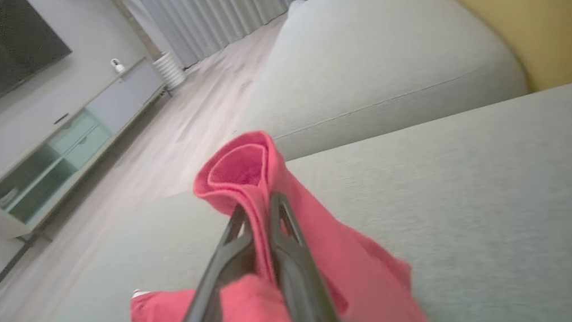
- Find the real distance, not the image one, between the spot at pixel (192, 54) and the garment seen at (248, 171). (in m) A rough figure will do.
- roughly 4.33 m
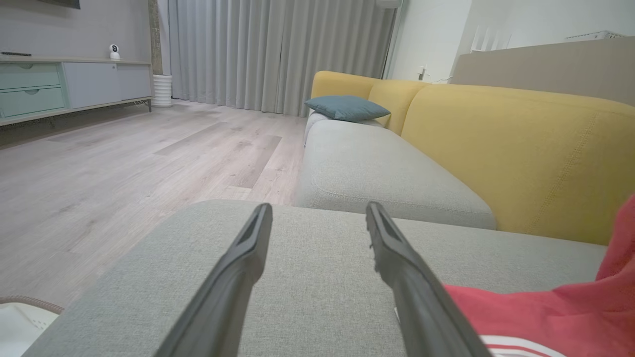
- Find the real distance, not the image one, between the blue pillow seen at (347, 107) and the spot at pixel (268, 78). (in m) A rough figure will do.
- roughly 2.29 m
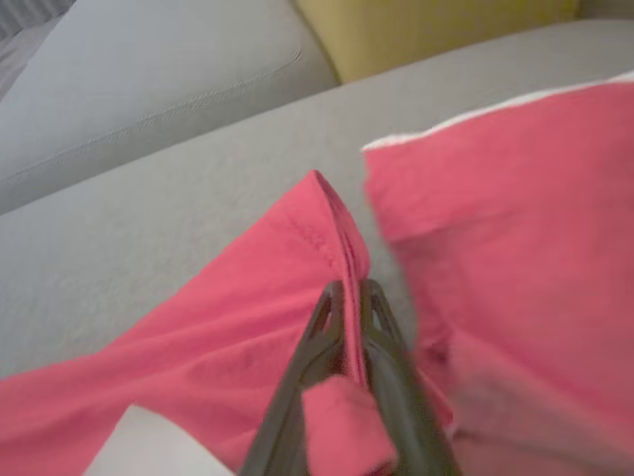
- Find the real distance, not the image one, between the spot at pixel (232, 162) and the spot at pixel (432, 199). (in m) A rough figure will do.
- roughly 0.15 m
